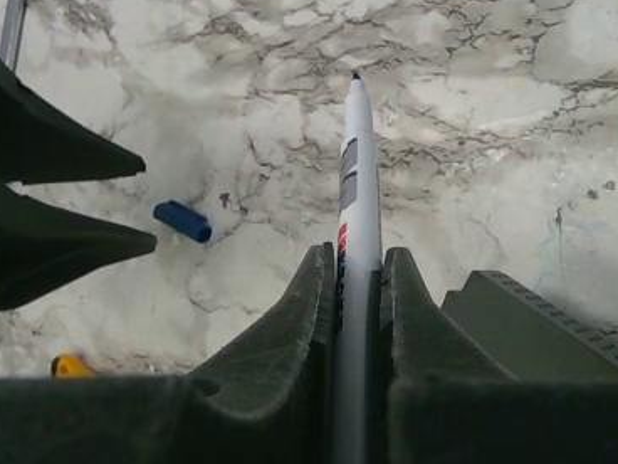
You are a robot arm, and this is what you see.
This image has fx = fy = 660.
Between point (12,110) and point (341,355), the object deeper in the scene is point (12,110).
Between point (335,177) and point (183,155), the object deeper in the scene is point (183,155).
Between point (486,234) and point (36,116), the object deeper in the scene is point (36,116).
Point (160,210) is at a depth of 40.0 cm.
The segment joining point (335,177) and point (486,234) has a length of 8.8 cm.
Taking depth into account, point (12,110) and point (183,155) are 10.8 cm apart.
